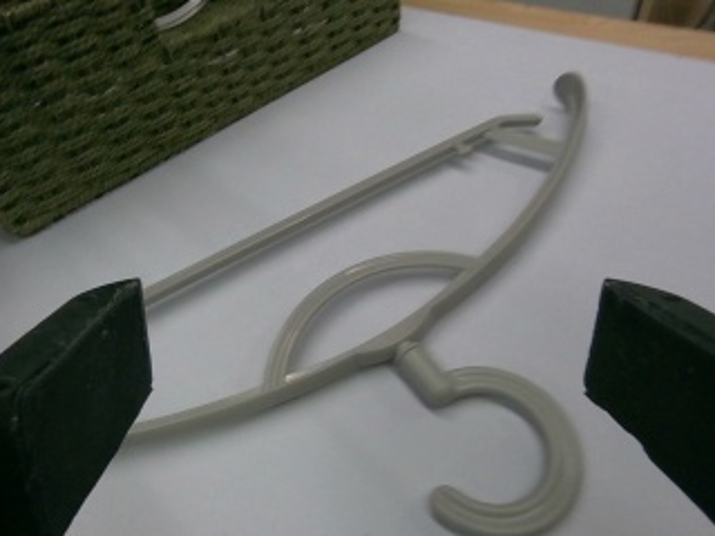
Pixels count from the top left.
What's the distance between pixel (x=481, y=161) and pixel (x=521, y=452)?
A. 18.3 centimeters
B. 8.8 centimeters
A.
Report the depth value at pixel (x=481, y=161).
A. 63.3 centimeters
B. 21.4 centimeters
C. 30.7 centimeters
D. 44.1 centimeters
C.
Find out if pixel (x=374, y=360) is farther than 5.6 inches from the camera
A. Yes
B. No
A.
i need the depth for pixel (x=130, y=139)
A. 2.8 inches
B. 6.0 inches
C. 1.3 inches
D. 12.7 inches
D.
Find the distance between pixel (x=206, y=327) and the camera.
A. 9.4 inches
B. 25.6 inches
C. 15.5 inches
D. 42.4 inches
A.
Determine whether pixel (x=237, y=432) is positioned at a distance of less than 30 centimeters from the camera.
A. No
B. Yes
B.
